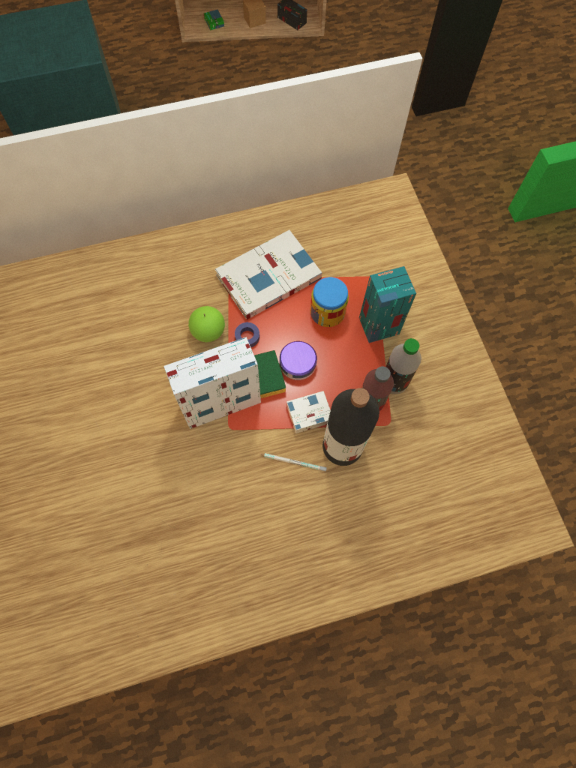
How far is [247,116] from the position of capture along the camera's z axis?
1.371 m

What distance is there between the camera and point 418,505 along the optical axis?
1.268m

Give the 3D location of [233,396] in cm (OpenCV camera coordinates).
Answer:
(-11.2, 2.6, 124.5)

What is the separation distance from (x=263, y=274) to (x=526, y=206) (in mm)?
1429

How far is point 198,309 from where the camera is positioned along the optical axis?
4.450 feet

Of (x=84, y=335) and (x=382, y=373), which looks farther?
(x=84, y=335)

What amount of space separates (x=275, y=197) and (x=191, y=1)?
178.5 cm

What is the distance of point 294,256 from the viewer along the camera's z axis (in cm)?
145.7

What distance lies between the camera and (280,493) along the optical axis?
1.274m

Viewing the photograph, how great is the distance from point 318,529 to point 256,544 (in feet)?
0.433

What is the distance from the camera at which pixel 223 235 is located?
1.511m

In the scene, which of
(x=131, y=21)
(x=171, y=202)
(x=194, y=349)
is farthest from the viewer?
(x=131, y=21)

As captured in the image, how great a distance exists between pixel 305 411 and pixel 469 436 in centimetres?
36.6

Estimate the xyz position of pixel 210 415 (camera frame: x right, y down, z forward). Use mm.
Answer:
(-167, 68, 1295)

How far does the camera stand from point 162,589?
1201 mm

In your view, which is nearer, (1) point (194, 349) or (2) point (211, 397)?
(2) point (211, 397)

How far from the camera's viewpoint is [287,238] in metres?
1.476
